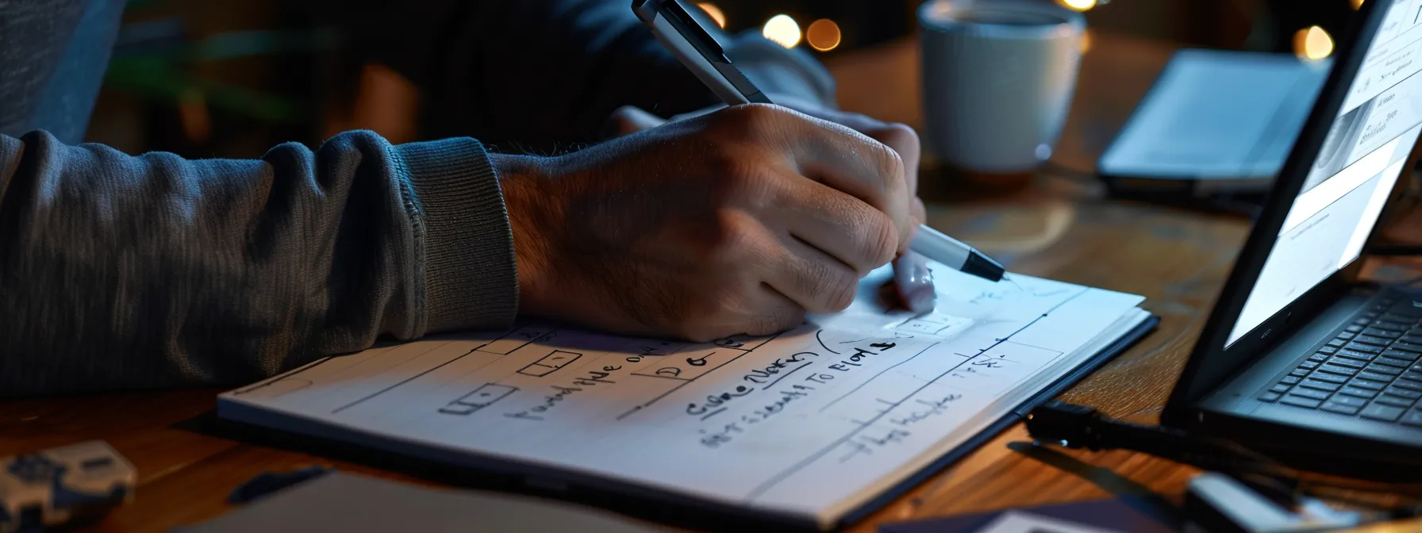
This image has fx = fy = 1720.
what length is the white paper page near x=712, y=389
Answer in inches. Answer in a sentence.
In the real world, the longest dimension of the white paper page near x=712, y=389 is about 11.4 inches.
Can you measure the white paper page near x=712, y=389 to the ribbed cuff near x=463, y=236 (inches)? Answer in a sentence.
In the real scene, the white paper page near x=712, y=389 and the ribbed cuff near x=463, y=236 are separated by 4.3 inches, point to point.
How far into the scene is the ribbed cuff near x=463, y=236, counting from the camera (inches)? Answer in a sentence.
The depth of the ribbed cuff near x=463, y=236 is 23.1 inches.
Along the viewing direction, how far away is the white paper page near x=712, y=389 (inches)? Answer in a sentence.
From where the picture was taken, the white paper page near x=712, y=389 is about 21.3 inches away.
